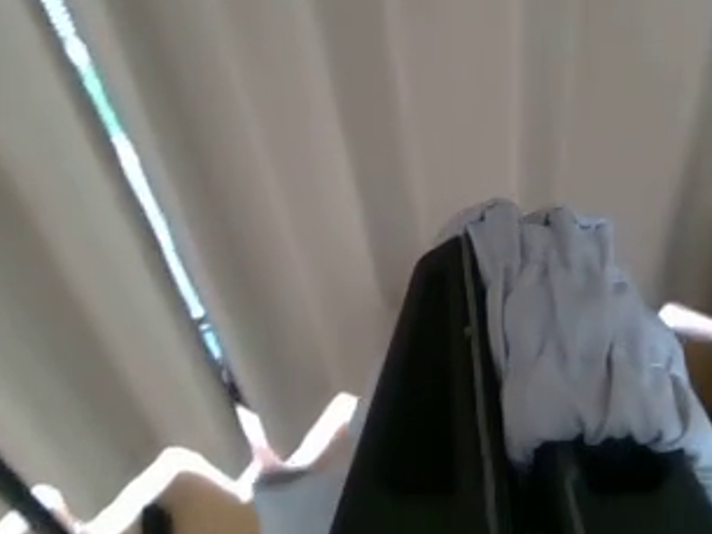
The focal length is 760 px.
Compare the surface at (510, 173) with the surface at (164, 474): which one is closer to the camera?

surface at (510, 173)

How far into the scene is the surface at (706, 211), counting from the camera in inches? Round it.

38

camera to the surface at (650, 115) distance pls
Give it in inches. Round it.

33

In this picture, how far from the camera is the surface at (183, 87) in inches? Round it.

28

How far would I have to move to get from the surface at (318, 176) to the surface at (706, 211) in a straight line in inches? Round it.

20

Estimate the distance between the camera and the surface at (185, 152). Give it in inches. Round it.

29

